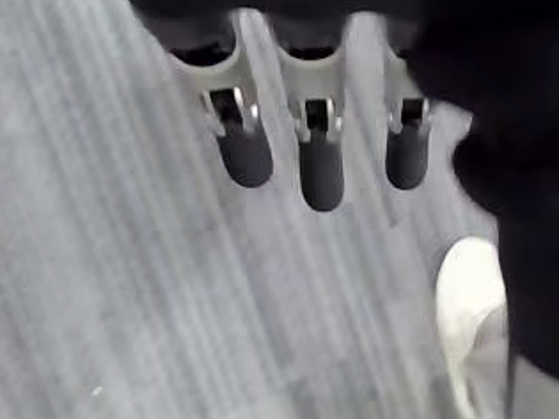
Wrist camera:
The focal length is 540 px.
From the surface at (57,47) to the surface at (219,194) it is 20.7 centimeters.
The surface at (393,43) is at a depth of 9.4 centimeters.
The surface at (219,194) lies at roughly 62.0 centimeters from the camera.
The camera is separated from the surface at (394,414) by 64.8 centimeters.
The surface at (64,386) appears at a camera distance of 57.8 centimeters.
